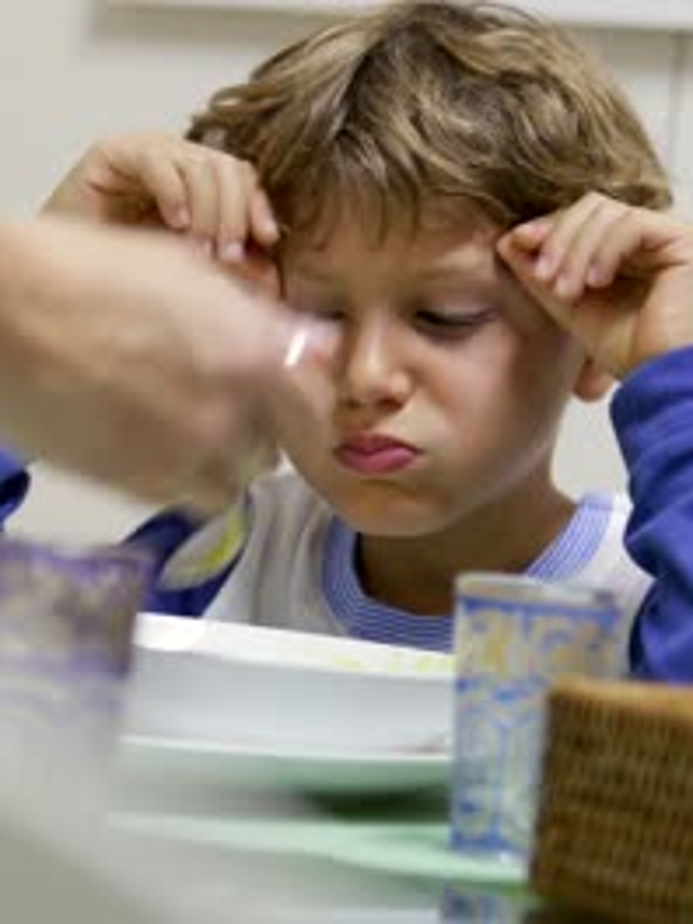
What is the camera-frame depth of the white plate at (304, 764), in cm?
106.2
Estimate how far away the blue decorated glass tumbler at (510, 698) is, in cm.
97.7
